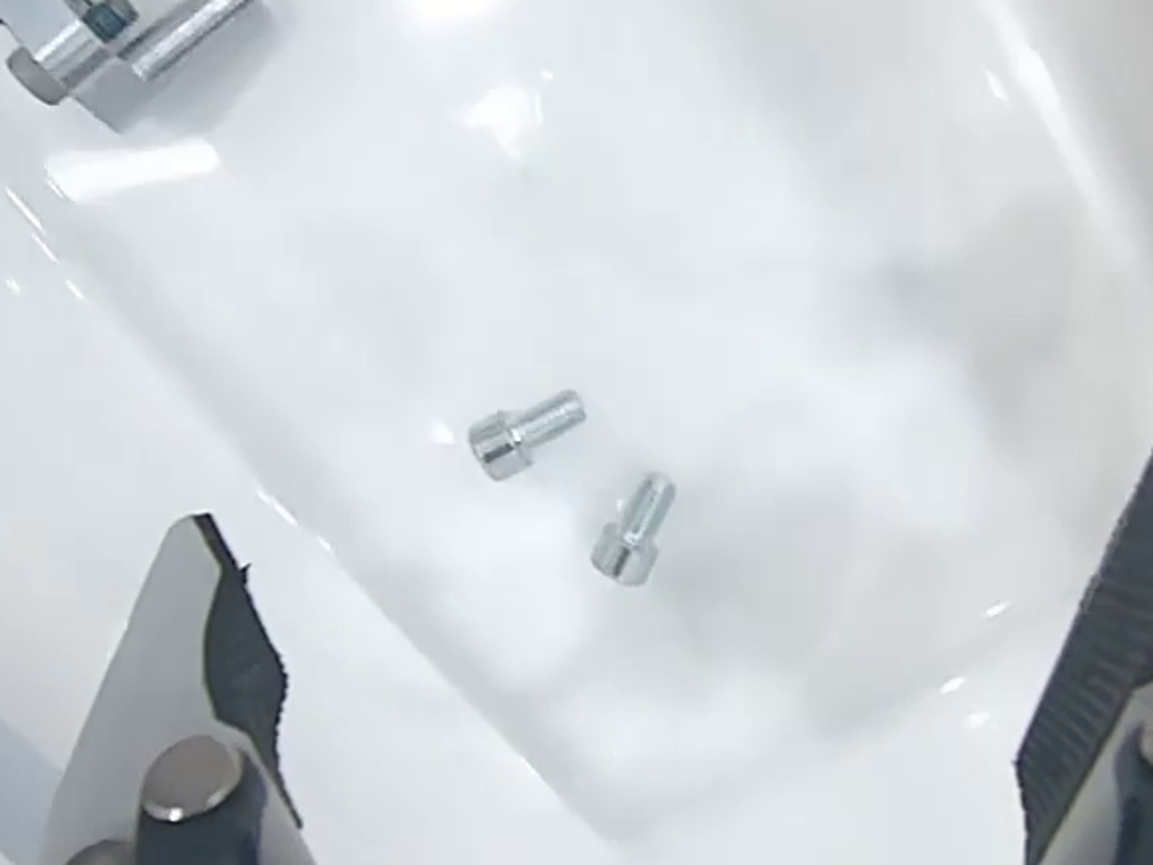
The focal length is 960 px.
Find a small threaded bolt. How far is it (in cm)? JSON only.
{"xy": [499, 442], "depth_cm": 19.8}
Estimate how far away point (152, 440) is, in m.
0.203
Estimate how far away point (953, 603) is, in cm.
20.8
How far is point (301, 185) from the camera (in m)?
0.183
